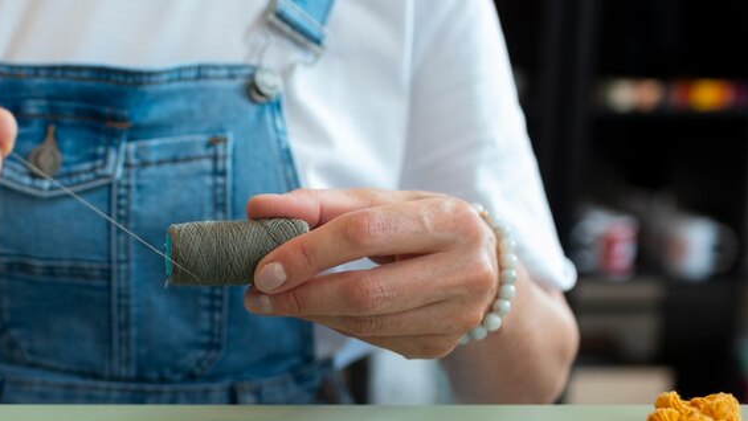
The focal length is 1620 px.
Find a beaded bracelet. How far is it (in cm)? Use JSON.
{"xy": [505, 278], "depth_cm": 78.4}
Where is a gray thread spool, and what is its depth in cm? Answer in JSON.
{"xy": [224, 249], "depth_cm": 75.2}
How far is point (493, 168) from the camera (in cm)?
90.0
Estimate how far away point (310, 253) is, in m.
0.732
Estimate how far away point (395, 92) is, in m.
0.936
